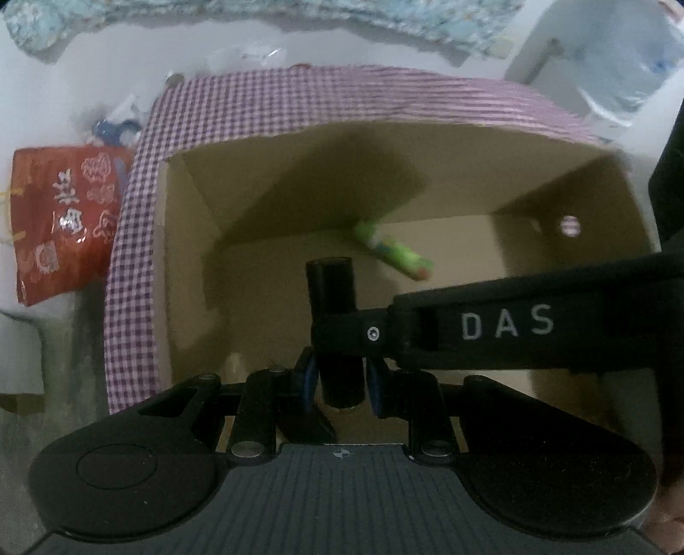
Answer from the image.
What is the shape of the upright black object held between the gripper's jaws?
A cylinder
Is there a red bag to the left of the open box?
Yes, a red bag lies to the left of the open box.
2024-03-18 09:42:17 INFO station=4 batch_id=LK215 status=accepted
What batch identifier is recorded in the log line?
LK215
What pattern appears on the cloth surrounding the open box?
The cloth has a small checked pattern in purple and white.
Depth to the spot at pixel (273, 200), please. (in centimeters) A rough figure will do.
About 19cm
